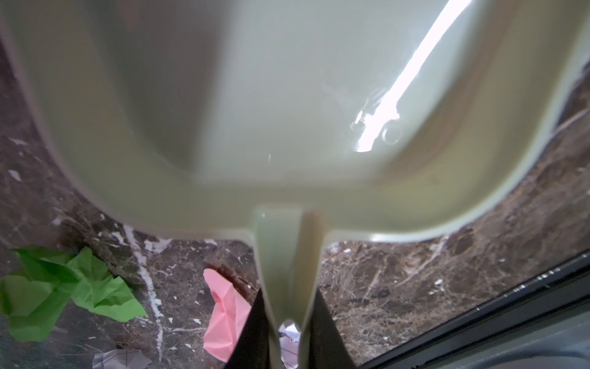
The distance of point (221, 354) from the green scrap at pixel (63, 297) is about 9.8 cm.
The pink scrap at pixel (225, 316) and point (122, 256) sit about 7.4 cm from each other.
Relative to the camera, the green scrap at pixel (63, 297) sits at a depth of 11.9 cm.
Point (122, 256) has a depth from the camera of 13.0 cm.
Between point (57, 312) and point (138, 249), the distance is 5.2 cm.
Measured from the camera, the pink scrap at pixel (225, 316) is 13.5 cm away.
Relative to the camera, point (221, 354) sits at a depth of 13.5 cm.
From the viewpoint of this photo, point (138, 249) is 12.6 cm away.
